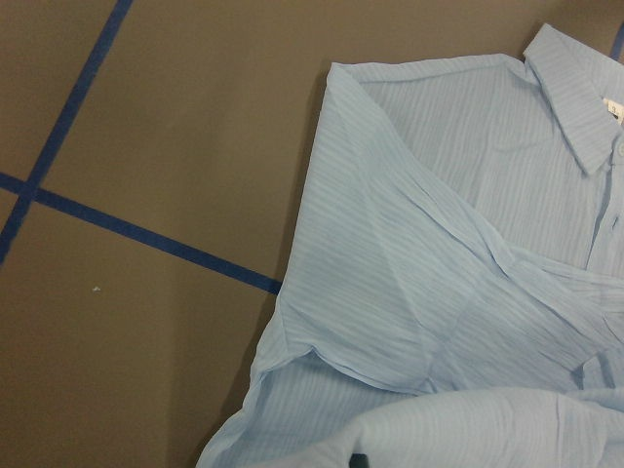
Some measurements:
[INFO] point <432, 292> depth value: 355 mm
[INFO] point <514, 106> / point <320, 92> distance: 171 mm
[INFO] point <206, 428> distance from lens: 314 mm
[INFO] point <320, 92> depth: 359 mm
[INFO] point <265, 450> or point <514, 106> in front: Point <265, 450>
